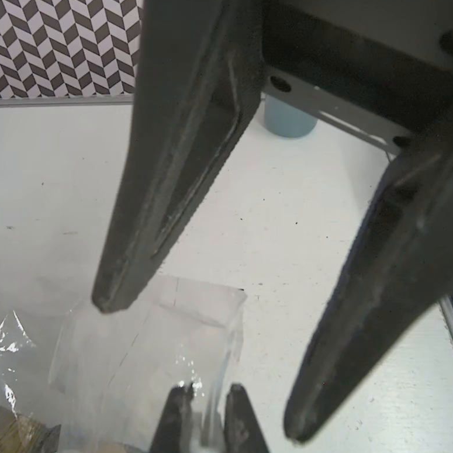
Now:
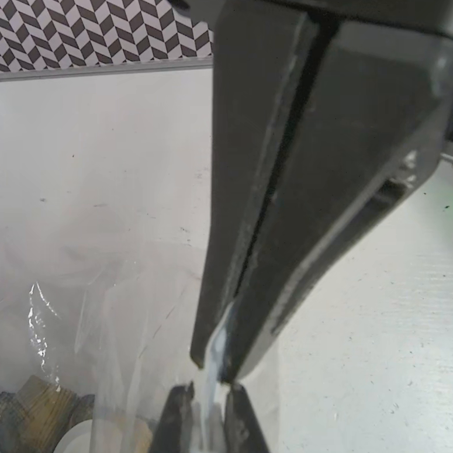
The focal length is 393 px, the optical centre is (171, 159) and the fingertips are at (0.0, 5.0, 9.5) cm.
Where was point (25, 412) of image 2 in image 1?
out of view
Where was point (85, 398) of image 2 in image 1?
[55, 429]
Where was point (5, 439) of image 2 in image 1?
out of view
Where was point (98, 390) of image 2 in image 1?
[69, 419]
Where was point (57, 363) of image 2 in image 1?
[29, 397]
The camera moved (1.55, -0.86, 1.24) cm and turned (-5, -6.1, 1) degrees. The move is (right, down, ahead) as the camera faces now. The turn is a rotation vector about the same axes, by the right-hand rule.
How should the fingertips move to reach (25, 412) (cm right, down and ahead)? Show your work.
Same point in image 1: out of view, so can't triangulate
Depth by eye ≈ 29.0 cm
Right of the camera ≈ -10.9 cm
Down from the camera ≈ 17.5 cm
Offset = (right, down, depth) - fingertips = (-10.9, 17.5, 29.0) - (0.0, 5.0, 9.5) = (-10.9, 12.5, 19.5) cm
Between the fingers? no
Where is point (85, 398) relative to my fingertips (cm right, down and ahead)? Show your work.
Same point in image 1: (55, 429)
Lens distortion: small
With the camera's turn undone = (55, 429) rotated by (5, 6.1, -1) degrees = (108, 377)
Disparity in x = 108 - 85 = 23 px
Pixels from centre = 108 - 171 = -63 px
Depth = (focal length * move right - pixels from centre * move ahead) / disparity = (393 * 1.55 - (-63) * 1.24) / 23 = (609.15 - (-78.12)) / 23 = 687.27 / 23 = 29.9 cm
Right of the camera ≈ -6.7 cm
Down from the camera ≈ 17.1 cm
Offset = (right, down, depth) - fingertips = (-6.7, 17.1, 29.9) - (0.0, 5.0, 9.5) = (-6.7, 12.1, 20.4) cm
Between the fingers? no
